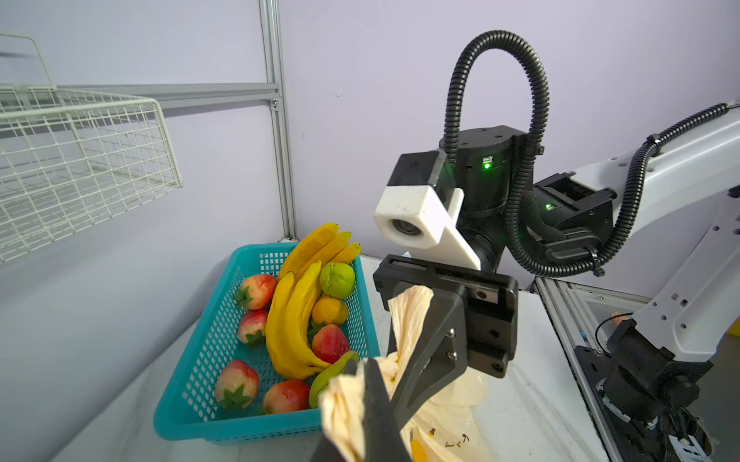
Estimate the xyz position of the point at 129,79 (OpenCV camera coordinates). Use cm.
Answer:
(-32.2, -19.0, 35.8)

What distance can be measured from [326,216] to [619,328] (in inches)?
26.08

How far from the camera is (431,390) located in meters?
0.17

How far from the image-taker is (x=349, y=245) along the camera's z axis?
0.52 meters

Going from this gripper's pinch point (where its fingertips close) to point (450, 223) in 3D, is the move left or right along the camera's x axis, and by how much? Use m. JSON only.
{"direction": "right", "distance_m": 0.052}

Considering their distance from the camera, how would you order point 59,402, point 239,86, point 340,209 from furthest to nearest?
point 340,209
point 239,86
point 59,402

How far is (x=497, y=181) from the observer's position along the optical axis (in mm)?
201

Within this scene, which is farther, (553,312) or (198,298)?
(553,312)

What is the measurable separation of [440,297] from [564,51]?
1.914ft

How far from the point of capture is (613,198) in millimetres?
213

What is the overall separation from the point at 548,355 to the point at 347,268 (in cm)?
41.8

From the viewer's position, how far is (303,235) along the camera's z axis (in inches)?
33.42

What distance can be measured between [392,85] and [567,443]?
675mm

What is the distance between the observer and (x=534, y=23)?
0.48m

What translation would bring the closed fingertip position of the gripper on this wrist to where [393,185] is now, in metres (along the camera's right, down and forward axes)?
(0.018, -0.073, 0.055)

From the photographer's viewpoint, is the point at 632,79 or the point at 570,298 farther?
the point at 570,298

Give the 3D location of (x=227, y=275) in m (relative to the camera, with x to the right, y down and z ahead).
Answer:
(-0.251, 0.083, 0.481)

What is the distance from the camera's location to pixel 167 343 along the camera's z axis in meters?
0.49

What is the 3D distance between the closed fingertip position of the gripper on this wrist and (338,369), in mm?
323

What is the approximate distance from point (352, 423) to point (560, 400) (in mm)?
534

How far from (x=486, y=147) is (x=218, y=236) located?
56.7 cm

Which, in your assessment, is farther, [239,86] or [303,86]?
[303,86]

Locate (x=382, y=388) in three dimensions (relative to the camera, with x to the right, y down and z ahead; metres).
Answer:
(0.006, 0.045, 0.077)

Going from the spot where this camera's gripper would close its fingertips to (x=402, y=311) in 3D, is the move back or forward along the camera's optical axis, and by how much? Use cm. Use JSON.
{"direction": "forward", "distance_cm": 6.8}

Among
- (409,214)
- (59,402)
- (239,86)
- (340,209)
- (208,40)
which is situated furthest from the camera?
(340,209)

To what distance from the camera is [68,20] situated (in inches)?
11.51

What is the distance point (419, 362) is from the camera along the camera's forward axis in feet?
0.50
